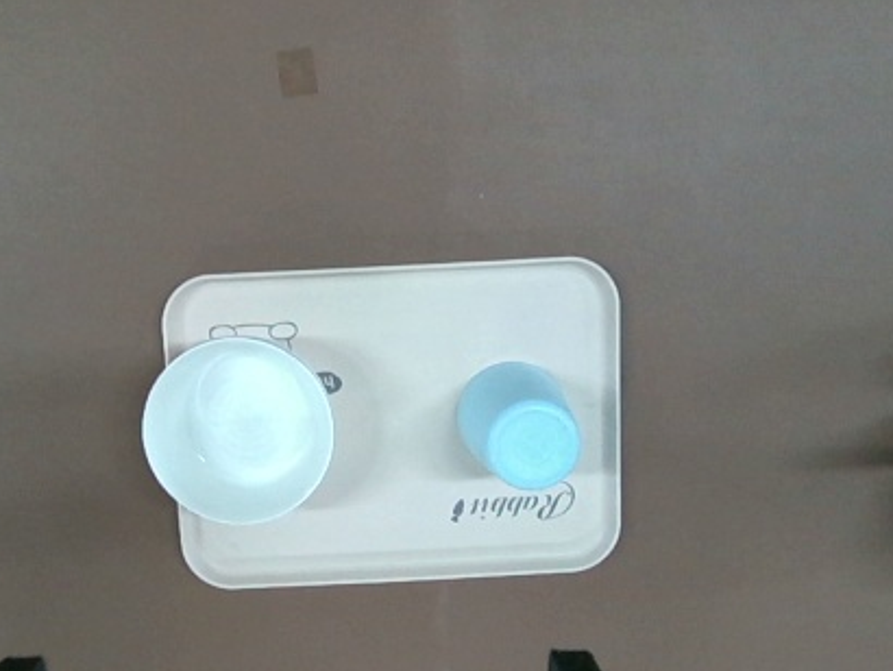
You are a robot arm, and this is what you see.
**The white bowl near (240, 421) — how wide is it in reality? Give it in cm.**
11.9

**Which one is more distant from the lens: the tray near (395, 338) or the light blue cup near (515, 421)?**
tray

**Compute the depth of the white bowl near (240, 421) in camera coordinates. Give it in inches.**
22.3

